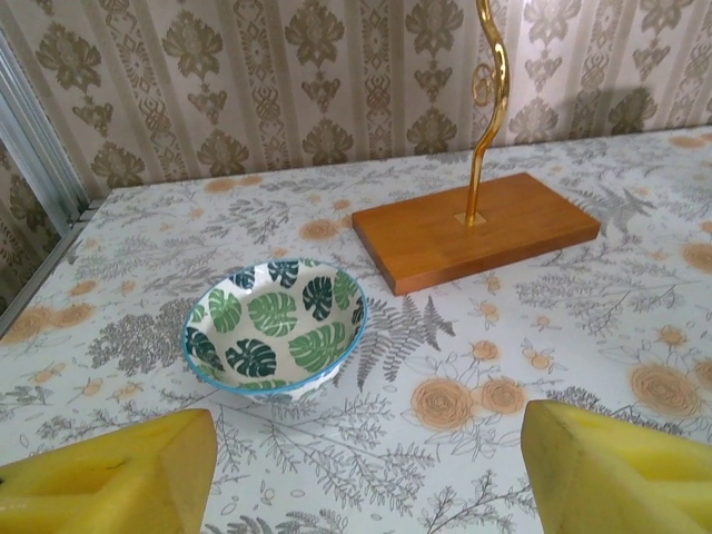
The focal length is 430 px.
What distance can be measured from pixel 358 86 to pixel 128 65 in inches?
10.80

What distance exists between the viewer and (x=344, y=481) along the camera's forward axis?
0.254 metres

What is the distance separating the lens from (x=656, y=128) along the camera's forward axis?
2.014 ft

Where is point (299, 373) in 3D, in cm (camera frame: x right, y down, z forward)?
(-4.2, 7.4, 30.6)

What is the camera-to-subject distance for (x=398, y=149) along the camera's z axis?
1.972 ft

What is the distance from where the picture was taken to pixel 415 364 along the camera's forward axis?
12.49 inches

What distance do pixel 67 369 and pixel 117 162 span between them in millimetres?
340

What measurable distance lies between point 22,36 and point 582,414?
2.109ft

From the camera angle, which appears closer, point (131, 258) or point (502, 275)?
point (502, 275)

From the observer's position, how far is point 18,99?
497 millimetres

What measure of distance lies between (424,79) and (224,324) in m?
0.404

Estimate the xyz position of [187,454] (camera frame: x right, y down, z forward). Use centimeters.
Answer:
(-3.3, 3.6, 8.2)

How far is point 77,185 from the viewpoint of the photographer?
0.583 meters

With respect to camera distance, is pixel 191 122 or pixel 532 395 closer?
pixel 532 395

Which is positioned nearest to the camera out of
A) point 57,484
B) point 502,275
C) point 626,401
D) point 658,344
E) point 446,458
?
point 57,484

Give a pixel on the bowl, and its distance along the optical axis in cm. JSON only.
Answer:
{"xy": [275, 328], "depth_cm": 33.9}

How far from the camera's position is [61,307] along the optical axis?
0.396 m

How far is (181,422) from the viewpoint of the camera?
83 millimetres
